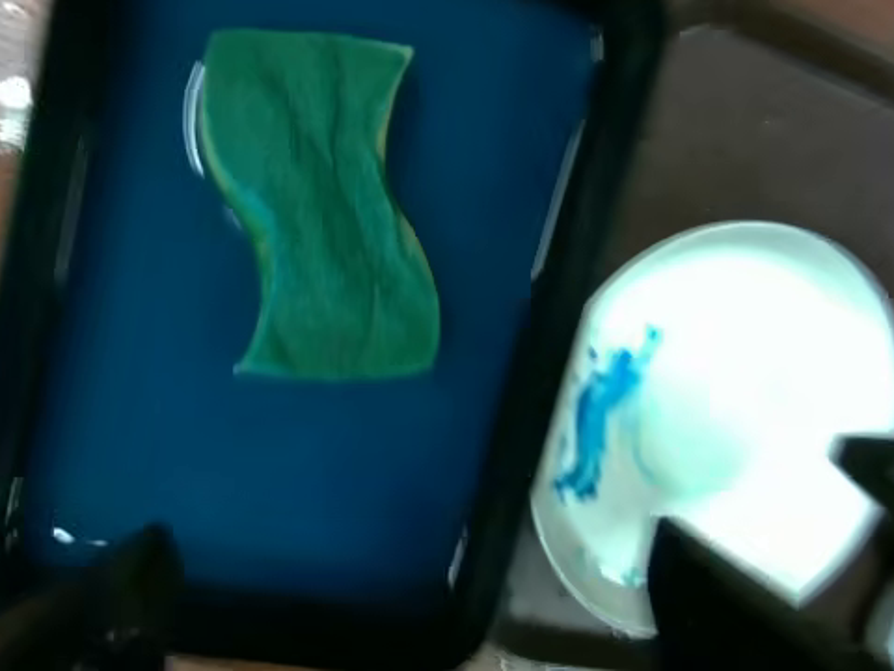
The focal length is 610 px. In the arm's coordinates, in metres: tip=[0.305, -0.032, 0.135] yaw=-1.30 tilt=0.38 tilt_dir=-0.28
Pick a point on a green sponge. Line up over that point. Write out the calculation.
Green sponge: pixel (297, 99)
Going straight down, the gripper lands at: (340, 387)
Error right in the picture ~ -0.013 m
Error up in the picture ~ 0.094 m
Picture right, in the arm's axes = (cos(yaw), sin(yaw)) = (cos(-1.30), sin(-1.30)) = (0.267, -0.964)
Picture up, in the arm's axes = (-sin(yaw), cos(yaw)) = (0.964, 0.267)
Move = error right * picture right + error up * picture up = -0.013 * (0.267, -0.964) + 0.094 * (0.964, 0.267) = (0.087, 0.038) m
New position = tip + move = (0.305, -0.032) + (0.087, 0.038) = (0.392, 0.006) m
Length of the move = sqrt(0.087**2 + 0.038**2) = 0.095 m
Lined up to begin with (within 0.02 m)? 0.095 >= 0.02, so no
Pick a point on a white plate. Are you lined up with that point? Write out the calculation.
White plate: pixel (736, 364)
Going straight down, the gripper lands at: (340, 387)
Error right in the picture ~ 0.182 m
Error up in the picture ~ -0.002 m
Picture right, in the arm's axes = (cos(yaw), sin(yaw)) = (cos(-1.30), sin(-1.30)) = (0.267, -0.964)
Picture up, in the arm's axes = (-sin(yaw), cos(yaw)) = (0.964, 0.267)
Move = error right * picture right + error up * picture up = 0.182 * (0.267, -0.964) + (-0.002) * (0.964, 0.267) = (0.047, -0.176) m
New position = tip + move = (0.305, -0.032) + (0.047, -0.176) = (0.352, -0.208) m
Length of the move = sqrt(0.047**2 + (-0.176)**2) = 0.182 m
Lined up (within 0.02 m)? 0.182 >= 0.02, so no
